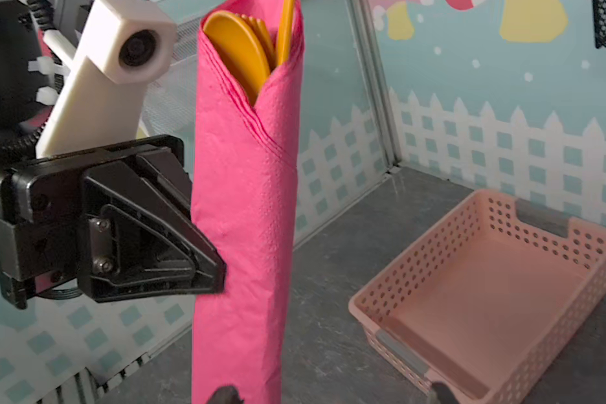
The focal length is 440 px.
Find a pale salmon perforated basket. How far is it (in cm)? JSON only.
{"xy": [471, 311], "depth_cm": 60.6}
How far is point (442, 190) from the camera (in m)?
0.865
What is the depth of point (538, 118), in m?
0.707
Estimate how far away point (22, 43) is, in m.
0.237
